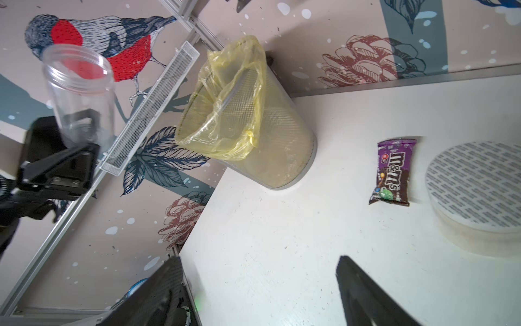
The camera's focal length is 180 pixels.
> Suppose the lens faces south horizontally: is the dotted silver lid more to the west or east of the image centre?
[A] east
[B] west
[B]
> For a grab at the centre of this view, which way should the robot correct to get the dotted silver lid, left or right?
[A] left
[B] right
[B]
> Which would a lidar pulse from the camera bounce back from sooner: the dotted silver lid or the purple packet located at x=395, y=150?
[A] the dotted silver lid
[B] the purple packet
[A]
